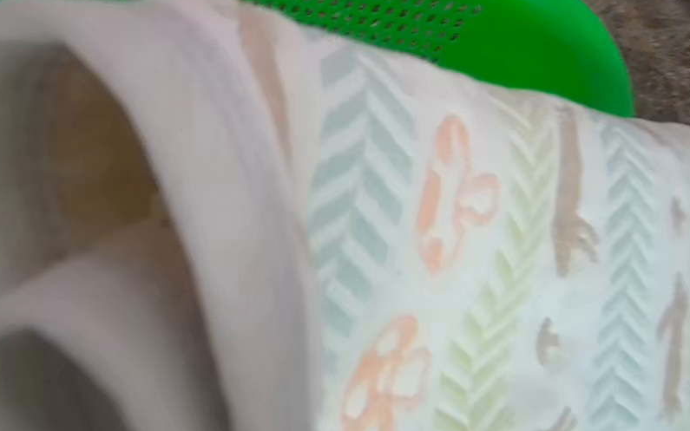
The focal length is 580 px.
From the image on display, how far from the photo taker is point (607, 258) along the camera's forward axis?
16.2 centimetres

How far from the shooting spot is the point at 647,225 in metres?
0.176

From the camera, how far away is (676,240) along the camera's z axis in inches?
7.27

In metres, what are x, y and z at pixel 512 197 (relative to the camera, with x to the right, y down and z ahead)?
(0.034, -0.005, 0.137)

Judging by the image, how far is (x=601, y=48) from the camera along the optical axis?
11.87 inches

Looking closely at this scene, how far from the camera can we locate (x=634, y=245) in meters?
0.170

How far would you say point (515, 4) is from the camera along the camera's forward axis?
298 mm

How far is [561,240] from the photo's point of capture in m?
0.149

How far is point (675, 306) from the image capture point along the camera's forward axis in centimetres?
18.3

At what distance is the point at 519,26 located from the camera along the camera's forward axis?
30.8cm
